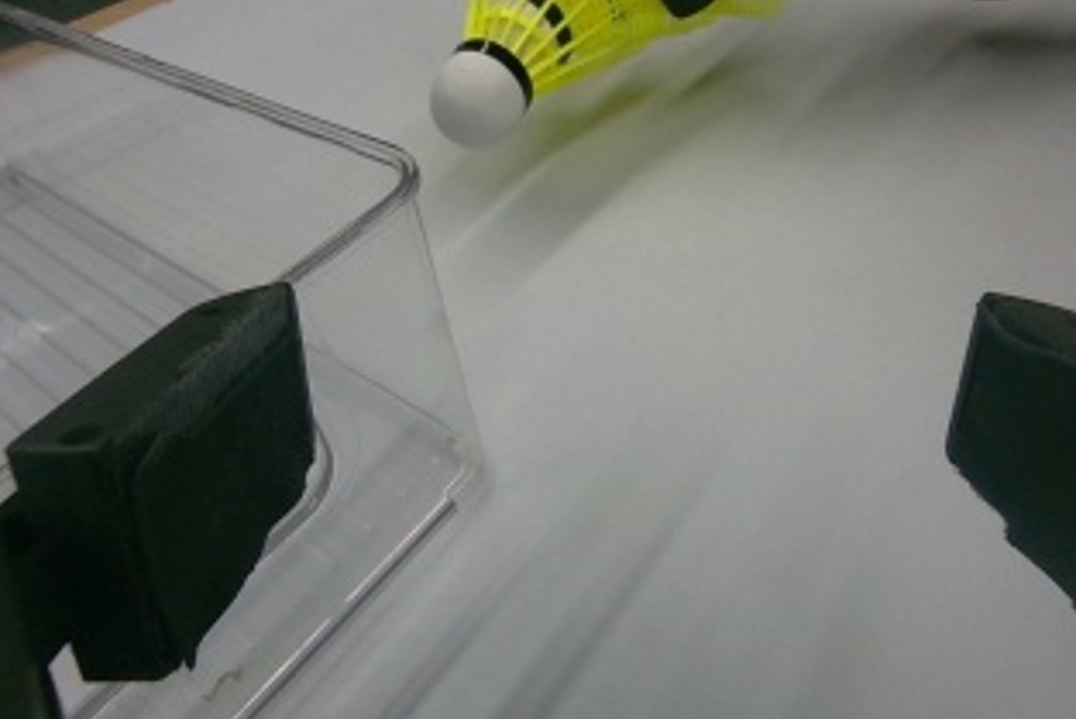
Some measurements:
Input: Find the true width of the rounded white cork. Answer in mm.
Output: 26
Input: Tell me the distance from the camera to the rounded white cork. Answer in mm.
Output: 216
